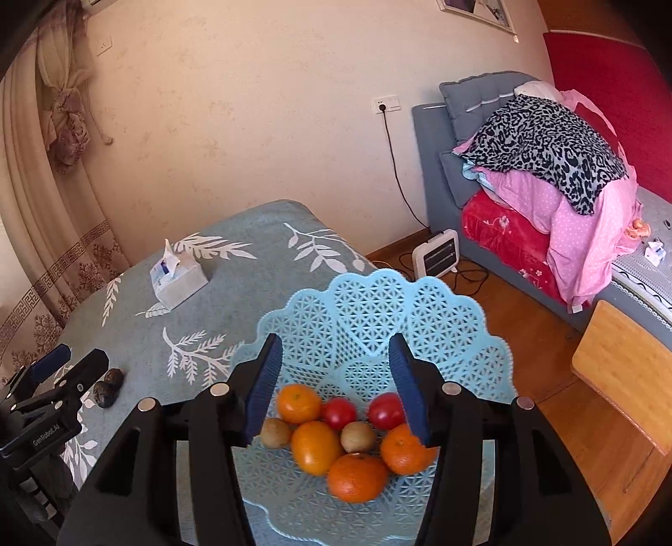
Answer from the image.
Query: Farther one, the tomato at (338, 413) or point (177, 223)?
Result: My answer is point (177, 223).
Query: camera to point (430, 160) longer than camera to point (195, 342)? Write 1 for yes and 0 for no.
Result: 1
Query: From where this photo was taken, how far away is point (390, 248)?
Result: 160.6 cm, roughly.
